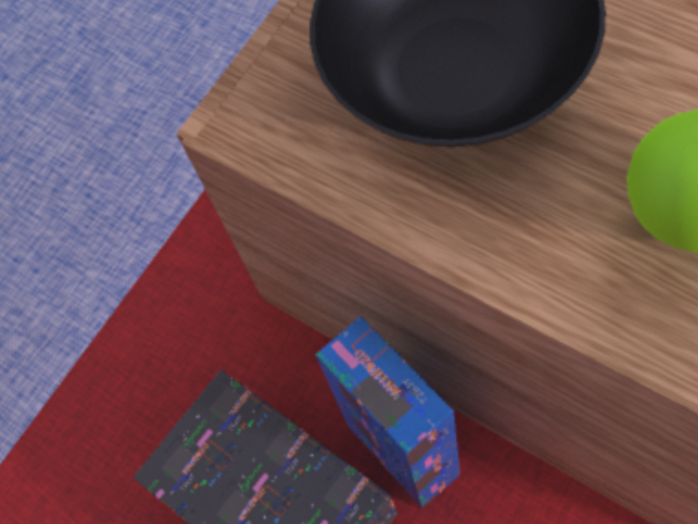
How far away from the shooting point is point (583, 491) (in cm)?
74.5

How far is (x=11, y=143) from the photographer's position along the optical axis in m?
1.714

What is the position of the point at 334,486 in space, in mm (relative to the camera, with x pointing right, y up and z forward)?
(-10, -156, 699)

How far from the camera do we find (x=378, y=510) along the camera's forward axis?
0.689 meters

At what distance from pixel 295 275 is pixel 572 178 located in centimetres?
22.9

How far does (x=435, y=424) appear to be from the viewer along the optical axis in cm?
60.3

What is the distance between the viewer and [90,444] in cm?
80.6

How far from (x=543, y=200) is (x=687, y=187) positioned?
93 millimetres

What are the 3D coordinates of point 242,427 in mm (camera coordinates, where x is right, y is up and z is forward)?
(-77, -120, 724)

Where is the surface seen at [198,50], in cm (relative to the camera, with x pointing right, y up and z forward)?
(-26.5, 37.3, 174.7)

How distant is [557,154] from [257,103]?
0.184 m

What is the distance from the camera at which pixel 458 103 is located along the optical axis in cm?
59.4

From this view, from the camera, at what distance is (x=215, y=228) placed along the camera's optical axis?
2.872 ft

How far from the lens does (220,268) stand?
858 mm

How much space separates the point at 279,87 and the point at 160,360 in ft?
1.002

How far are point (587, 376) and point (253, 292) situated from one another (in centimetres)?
36.3

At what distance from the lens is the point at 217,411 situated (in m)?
0.732
